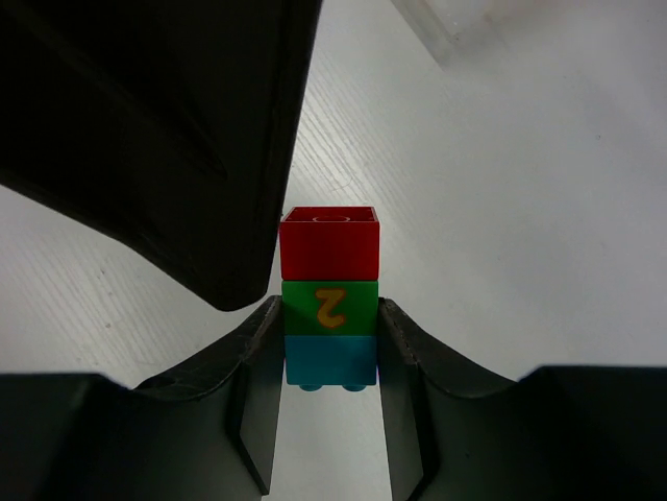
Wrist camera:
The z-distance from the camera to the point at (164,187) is 7.2cm.
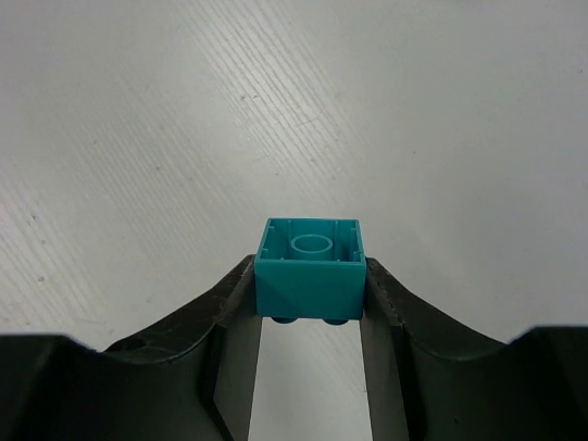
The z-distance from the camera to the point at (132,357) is 6.5cm.
